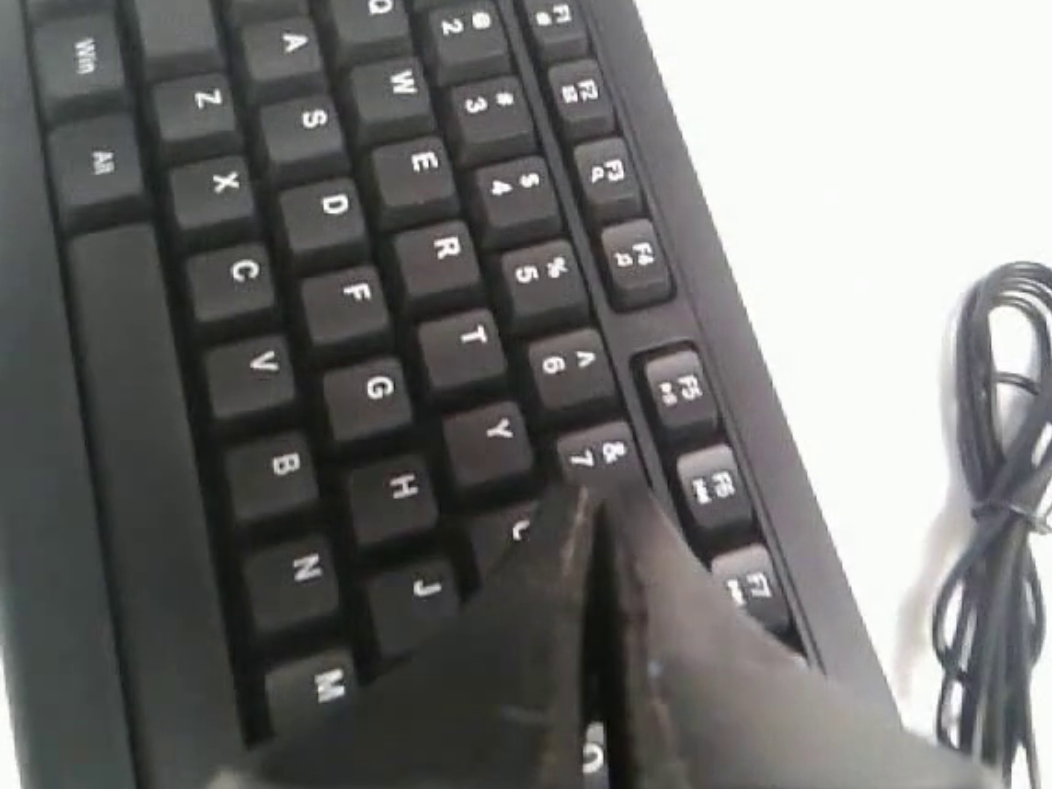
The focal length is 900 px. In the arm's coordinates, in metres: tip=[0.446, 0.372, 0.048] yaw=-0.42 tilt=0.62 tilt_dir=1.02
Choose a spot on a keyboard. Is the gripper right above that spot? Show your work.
Keyboard: pixel (365, 269)
Going straight down, the gripper lands at: (568, 596)
Gap right in the image ≈ -0.040 m
Gap up in the image ≈ 0.060 m
Image right, in the arm's axes = (cos(yaw), sin(yaw)) = (cos(-0.42), sin(-0.42)) = (0.913, -0.408)
Image up, in the arm's axes = (-sin(yaw), cos(yaw)) = (0.408, 0.913)
Move = gap right × image right + gap up × image up = -0.040 × (0.913, -0.408) + 0.060 × (0.408, 0.913) = (-0.012, 0.071) m
Goal = tip + move = (0.446, 0.372) + (-0.012, 0.071) = (0.434, 0.443) m
Length of the move = √((-0.012)² + 0.071²) = 0.072 m
Lined up (within 0.02 m)? 0.072 ≥ 0.02, so no
